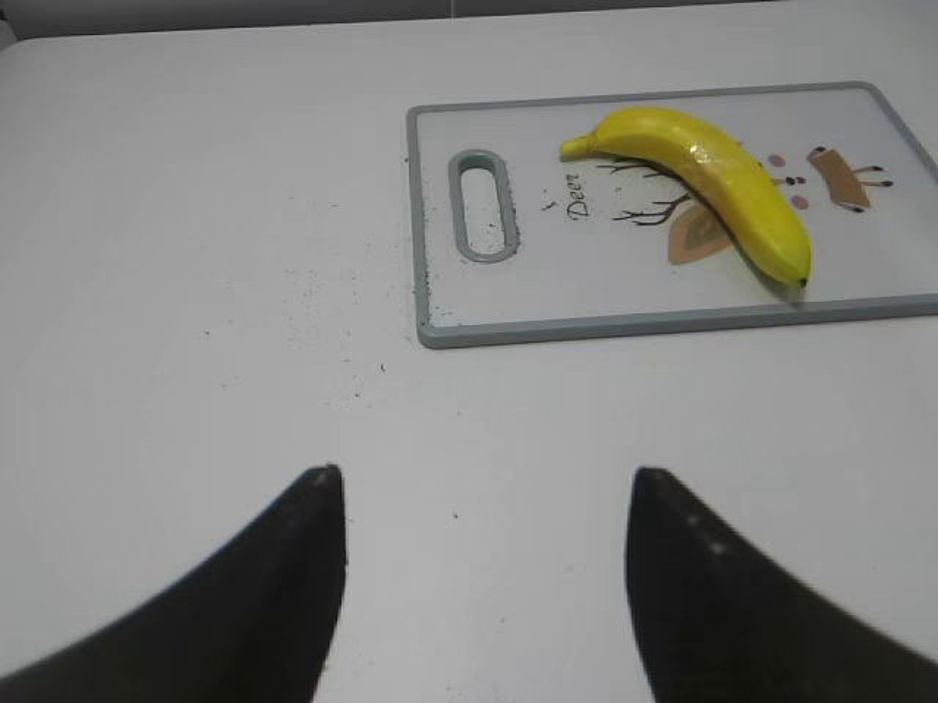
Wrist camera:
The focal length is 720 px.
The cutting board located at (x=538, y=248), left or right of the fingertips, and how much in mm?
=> My estimate is 38 millimeters to the right.
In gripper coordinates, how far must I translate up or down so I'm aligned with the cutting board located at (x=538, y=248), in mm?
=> Move 39 millimeters down.
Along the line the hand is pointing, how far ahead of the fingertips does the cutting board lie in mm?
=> Something like 352 millimeters.
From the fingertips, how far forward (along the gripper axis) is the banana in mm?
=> 385 millimeters from the fingertips.
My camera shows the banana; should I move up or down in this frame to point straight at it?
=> Up.
